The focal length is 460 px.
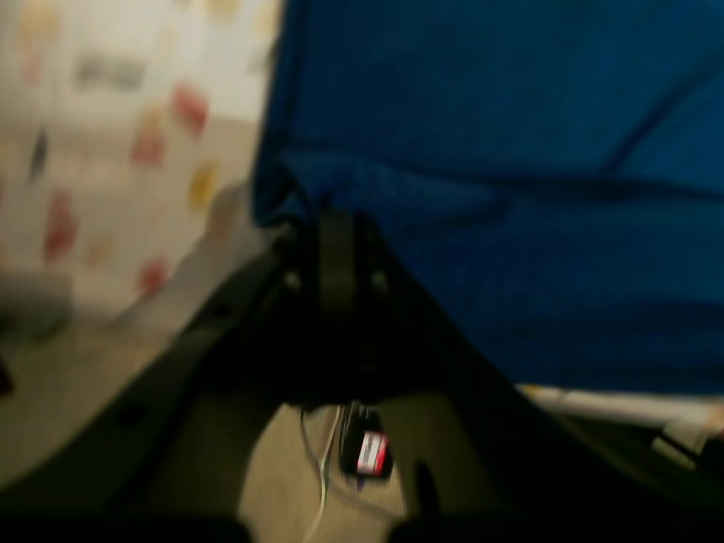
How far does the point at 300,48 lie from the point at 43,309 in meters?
0.10

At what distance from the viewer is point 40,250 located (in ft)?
0.39

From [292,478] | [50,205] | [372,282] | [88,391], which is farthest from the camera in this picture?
[292,478]

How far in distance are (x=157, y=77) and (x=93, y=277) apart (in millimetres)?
62

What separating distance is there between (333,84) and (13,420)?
1028 mm

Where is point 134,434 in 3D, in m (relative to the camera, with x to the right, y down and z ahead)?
(-0.030, 0.022, 0.059)

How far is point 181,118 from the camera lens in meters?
0.14

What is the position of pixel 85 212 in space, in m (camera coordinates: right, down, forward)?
(-0.080, -0.017, 0.125)

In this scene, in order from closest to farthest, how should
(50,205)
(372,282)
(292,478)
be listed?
1. (372,282)
2. (50,205)
3. (292,478)

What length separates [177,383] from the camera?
6.7 cm

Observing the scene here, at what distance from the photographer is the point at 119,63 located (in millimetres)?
128

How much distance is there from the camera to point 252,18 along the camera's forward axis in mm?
136

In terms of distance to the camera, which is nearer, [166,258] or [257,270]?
[257,270]

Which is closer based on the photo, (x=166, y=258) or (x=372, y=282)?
(x=372, y=282)

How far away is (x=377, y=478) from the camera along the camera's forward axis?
948mm

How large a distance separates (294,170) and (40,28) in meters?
0.08

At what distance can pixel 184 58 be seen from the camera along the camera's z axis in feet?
0.44

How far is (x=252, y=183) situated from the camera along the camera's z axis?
142 millimetres

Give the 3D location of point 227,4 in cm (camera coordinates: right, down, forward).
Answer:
(-4.1, -8.1, 13.4)

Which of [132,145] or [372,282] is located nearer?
[372,282]

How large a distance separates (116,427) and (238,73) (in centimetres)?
11.3

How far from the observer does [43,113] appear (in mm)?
124

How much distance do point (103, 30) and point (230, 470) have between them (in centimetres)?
12.6
